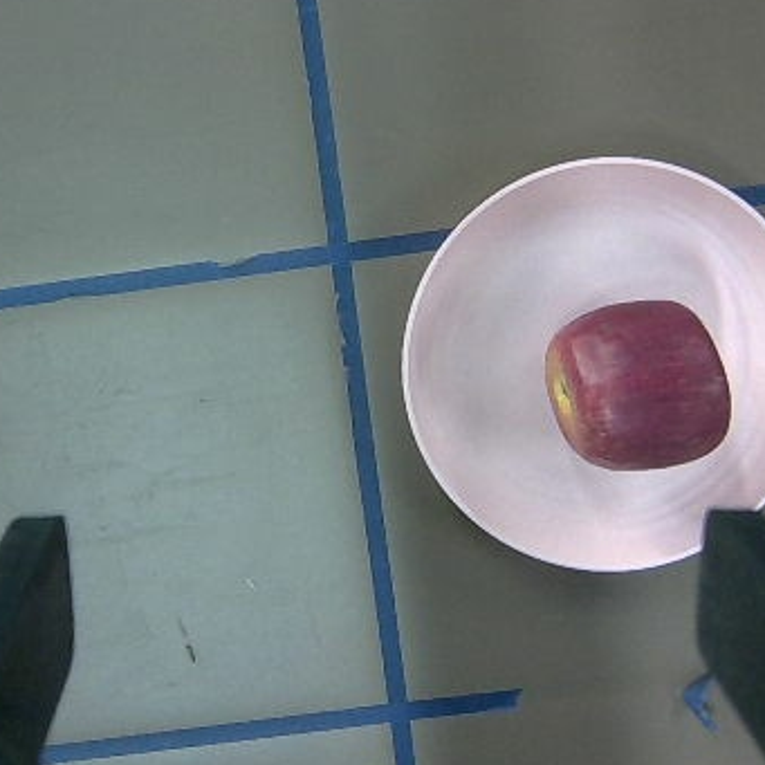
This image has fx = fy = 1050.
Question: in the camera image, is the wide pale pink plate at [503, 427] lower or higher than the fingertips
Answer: higher

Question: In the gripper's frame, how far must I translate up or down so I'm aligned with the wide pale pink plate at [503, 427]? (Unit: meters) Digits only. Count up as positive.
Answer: -0.104

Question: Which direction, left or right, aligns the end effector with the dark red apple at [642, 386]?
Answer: right

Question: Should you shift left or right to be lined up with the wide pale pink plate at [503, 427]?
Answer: right

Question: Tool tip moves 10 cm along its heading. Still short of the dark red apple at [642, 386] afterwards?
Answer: yep

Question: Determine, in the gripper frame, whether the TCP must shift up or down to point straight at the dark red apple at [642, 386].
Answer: down

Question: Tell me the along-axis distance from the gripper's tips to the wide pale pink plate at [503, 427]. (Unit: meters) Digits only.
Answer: 0.346

